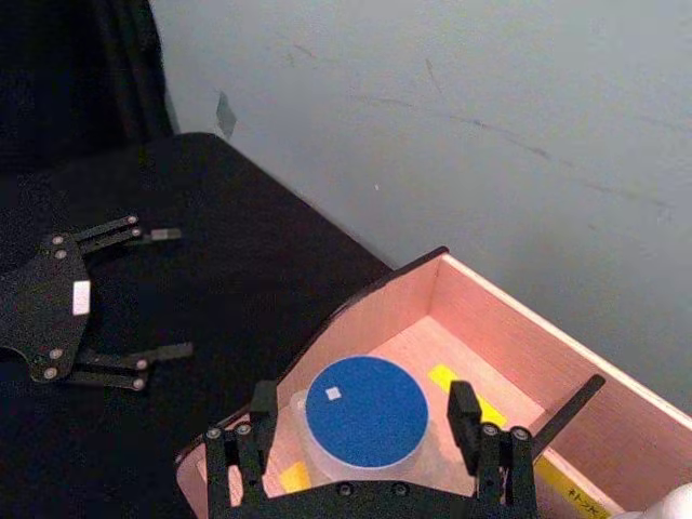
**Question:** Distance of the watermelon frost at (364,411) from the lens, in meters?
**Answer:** 0.176 m

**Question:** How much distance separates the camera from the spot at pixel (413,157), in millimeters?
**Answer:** 381 mm

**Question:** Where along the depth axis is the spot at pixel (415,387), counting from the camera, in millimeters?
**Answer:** 185 mm

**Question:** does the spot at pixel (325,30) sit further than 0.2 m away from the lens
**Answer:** Yes

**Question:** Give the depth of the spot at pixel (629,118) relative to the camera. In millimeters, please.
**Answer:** 236 mm

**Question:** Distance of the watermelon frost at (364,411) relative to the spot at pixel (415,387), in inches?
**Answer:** 1.0 in

